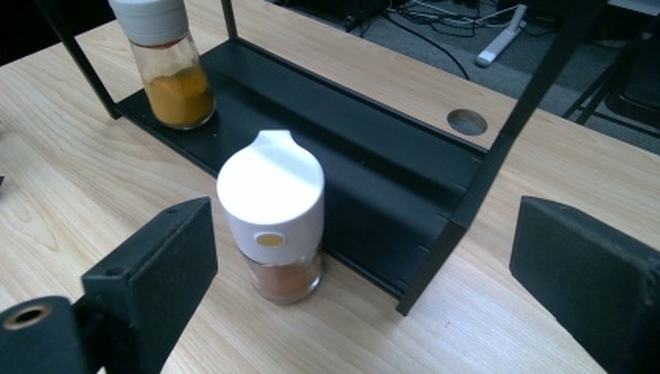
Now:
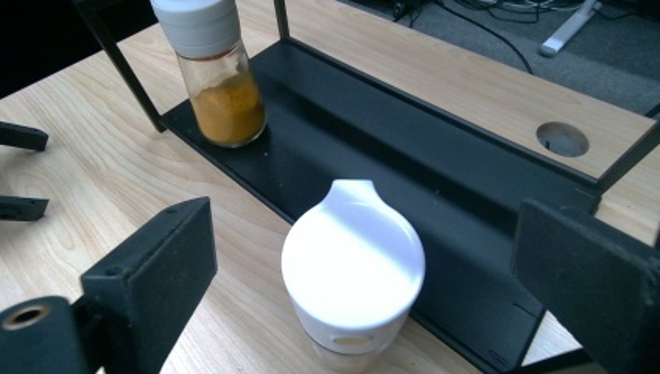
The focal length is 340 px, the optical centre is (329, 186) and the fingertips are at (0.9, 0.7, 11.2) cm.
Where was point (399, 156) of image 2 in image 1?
[331, 136]
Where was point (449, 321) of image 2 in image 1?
[365, 258]
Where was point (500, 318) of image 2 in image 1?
[406, 253]
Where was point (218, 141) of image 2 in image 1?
[171, 123]
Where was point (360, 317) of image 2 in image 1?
[276, 216]
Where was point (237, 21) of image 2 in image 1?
[185, 14]
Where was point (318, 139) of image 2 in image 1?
[262, 122]
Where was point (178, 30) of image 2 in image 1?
[131, 20]
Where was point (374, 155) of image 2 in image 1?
[310, 135]
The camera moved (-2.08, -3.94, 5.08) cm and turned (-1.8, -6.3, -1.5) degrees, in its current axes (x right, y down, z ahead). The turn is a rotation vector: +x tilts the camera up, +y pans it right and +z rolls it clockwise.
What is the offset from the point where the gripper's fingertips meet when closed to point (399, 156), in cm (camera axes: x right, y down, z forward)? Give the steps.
Match in image 1: (331, 136)
Lens distortion: small
Without the rotation = (331, 136) rotated by (1.8, 6.3, 1.5) degrees = (370, 125)
Parallax in y = 125 - 156 = -31 px
Pixels from centre = 125 - 186 = -61 px
Depth = (focal length · move down - pixels from centre · move ahead) / parallax = (340 · (-3.94) - (-61) · 5.08) / (-31) = (-1339.6 - (-309.88)) / (-31) = -1029.72 / (-31) = 33.2 cm
Right of the camera = (x - centre x) · depth / focal length = (399 - 329) · 33.2 / 340 = 6.8 cm
Down from the camera = (y - centre y) · depth / focal length = (156 - 186) · 33.2 / 340 = -2.9 cm
From the fingertips = (right, down, depth) - fingertips = (6.8, -2.9, 33.2) - (0.9, 0.7, 11.2) = (5.9, -3.6, 22.0) cm
Between the fingers? no
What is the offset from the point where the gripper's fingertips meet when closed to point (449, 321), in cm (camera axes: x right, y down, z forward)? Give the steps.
Match in image 1: (365, 258)
Lens distortion: small
Without the rotation = (365, 258) rotated by (1.8, 6.3, 1.5) degrees = (401, 249)
Parallax in y = 249 - 321 = -72 px
Pixels from centre = 249 - 186 = 63 px
Depth = (focal length · move down - pixels from centre · move ahead) / parallax = (340 · (-3.94) - 63 · 5.08) / (-72) = (-1339.6 - 320.04) / (-72) = -1659.64 / (-72) = 23.1 cm
Right of the camera = (x - centre x) · depth / focal length = (449 - 329) · 23.1 / 340 = 8.2 cm
Down from the camera = (y - centre y) · depth / focal length = (321 - 186) · 23.1 / 340 = 9.2 cm
From the fingertips = (right, down, depth) - fingertips = (8.2, 9.2, 23.1) - (0.9, 0.7, 11.2) = (7.3, 8.5, 11.9) cm
Between the fingers? no
